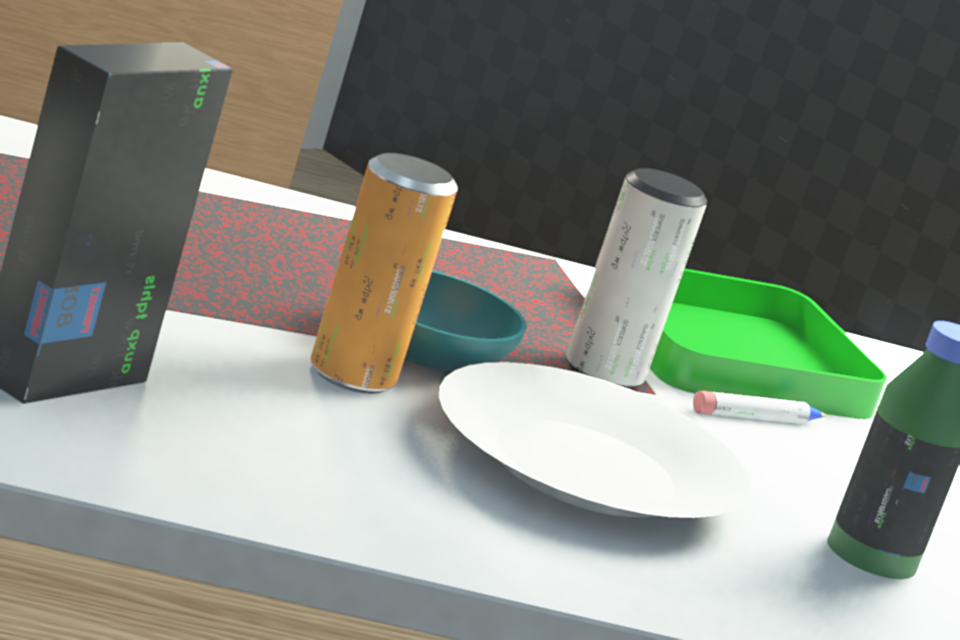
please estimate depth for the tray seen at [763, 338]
1.81m
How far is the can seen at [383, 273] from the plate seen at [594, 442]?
0.17m
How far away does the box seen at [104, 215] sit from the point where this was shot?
1.33m
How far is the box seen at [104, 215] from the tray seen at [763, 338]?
0.62m
